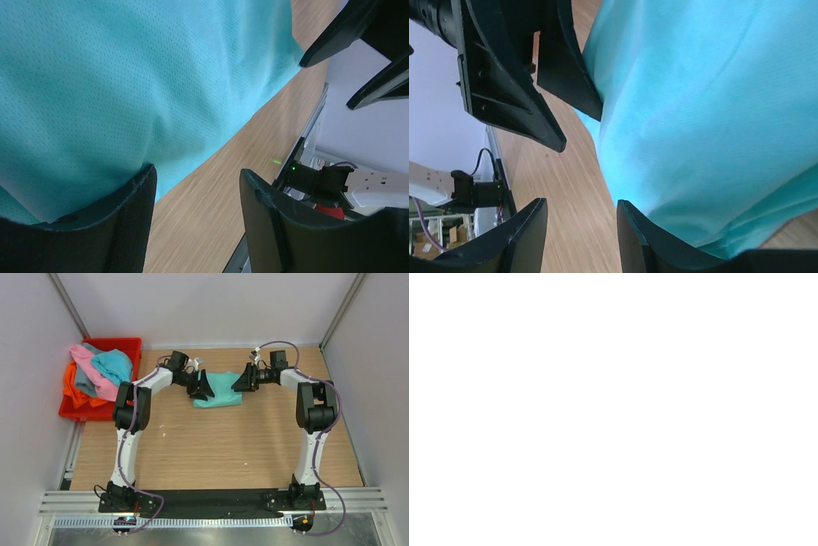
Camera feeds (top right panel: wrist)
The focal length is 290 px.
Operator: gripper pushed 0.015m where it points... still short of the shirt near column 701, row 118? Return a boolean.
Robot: True
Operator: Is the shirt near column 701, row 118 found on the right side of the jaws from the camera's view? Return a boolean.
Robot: True
